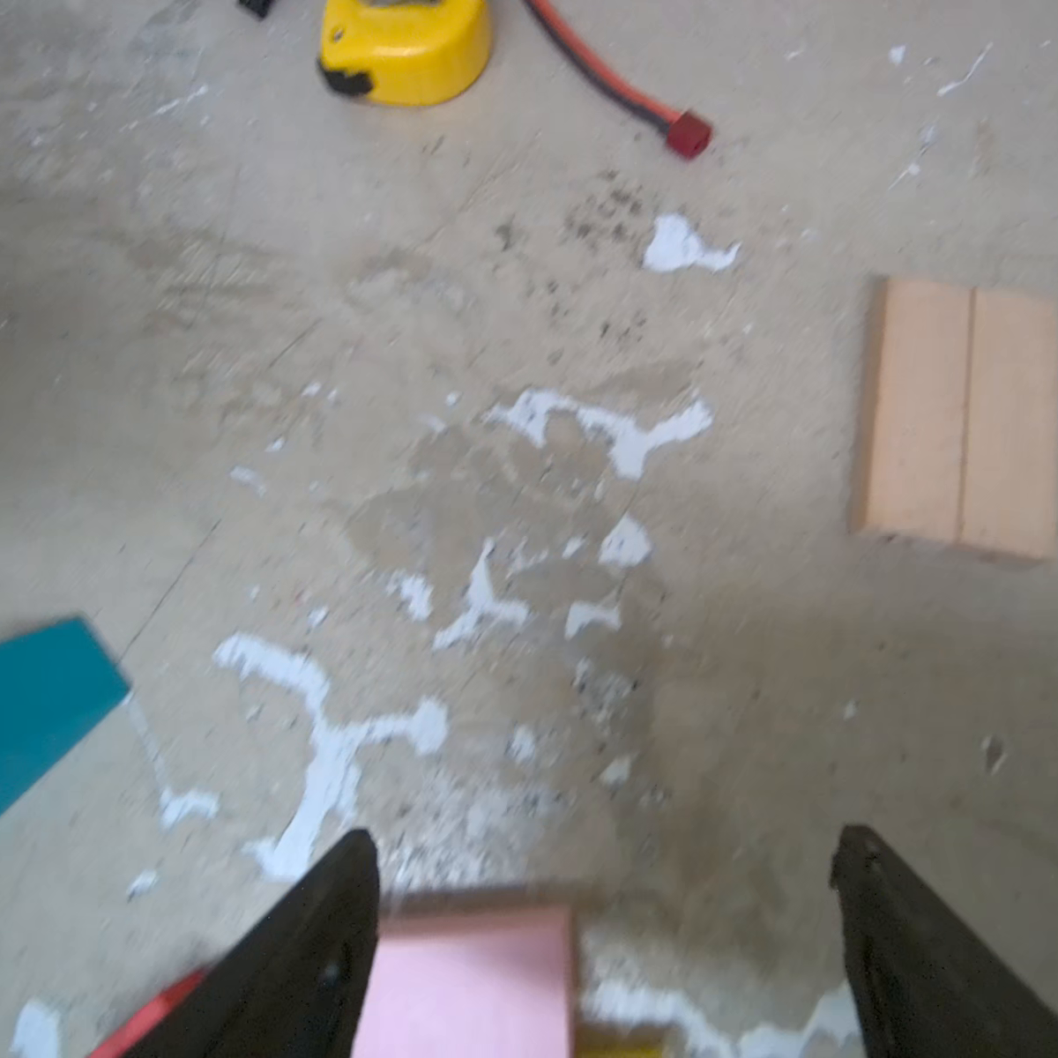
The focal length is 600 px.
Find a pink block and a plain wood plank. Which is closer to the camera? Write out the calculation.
Pink block: at (467, 994), depth ≈ 13.7 cm
Plain wood plank: at (908, 472), depth ≈ 16.3 cm
Compare the depths: 13.7 < 16.3
Closer: pink block
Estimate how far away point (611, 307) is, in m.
0.196
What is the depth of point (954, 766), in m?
0.158
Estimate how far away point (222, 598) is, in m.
0.177
